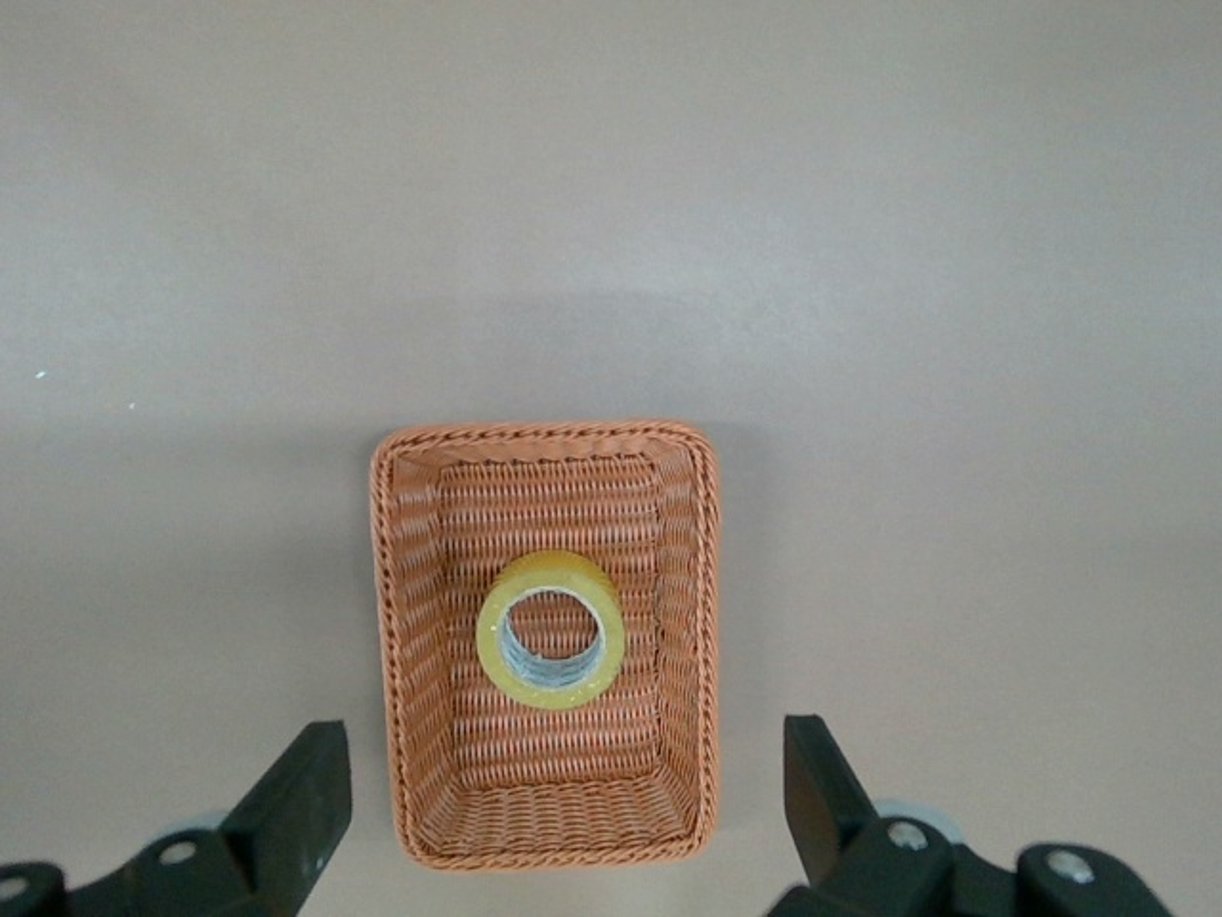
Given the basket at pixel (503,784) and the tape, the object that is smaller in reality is the tape.
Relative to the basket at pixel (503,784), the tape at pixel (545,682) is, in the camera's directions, 1.6 inches to the right, 3.9 inches up and 2.0 inches back.
